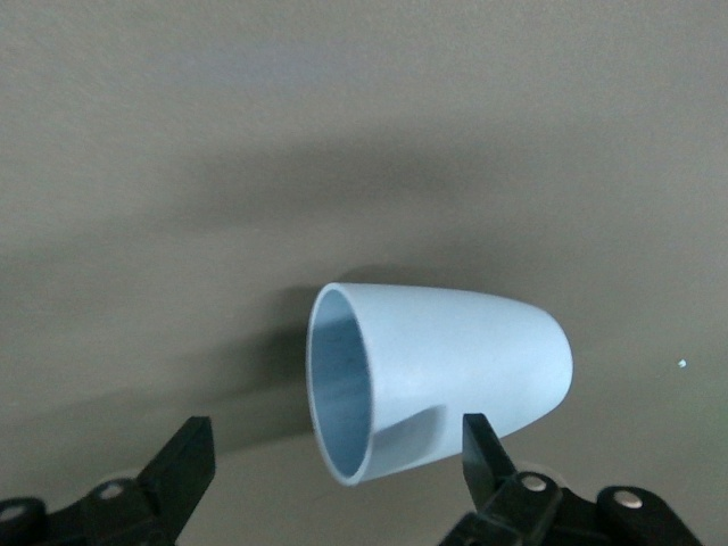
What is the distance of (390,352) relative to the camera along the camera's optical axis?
14.7cm

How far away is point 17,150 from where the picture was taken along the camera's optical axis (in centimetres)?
15.2

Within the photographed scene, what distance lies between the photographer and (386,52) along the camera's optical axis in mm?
176

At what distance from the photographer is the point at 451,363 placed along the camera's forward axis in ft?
0.515

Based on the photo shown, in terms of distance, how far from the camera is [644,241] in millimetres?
254

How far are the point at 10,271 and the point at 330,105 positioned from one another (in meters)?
0.137

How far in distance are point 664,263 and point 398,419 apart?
215 mm

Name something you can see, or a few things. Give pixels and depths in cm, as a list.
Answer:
- cup (438, 381): 15.3 cm

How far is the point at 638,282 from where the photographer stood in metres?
0.265

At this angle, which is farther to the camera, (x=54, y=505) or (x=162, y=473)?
(x=54, y=505)

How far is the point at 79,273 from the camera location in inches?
6.76

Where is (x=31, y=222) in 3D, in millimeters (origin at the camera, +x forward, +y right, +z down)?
(161, -124, -20)

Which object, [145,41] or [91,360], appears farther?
[91,360]

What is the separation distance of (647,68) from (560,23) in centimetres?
5.7

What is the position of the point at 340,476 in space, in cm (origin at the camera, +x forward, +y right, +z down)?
(16.6, -1.0, 7.5)

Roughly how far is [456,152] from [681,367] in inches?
9.60

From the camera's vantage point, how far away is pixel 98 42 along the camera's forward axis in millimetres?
148

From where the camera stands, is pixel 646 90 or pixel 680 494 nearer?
pixel 646 90
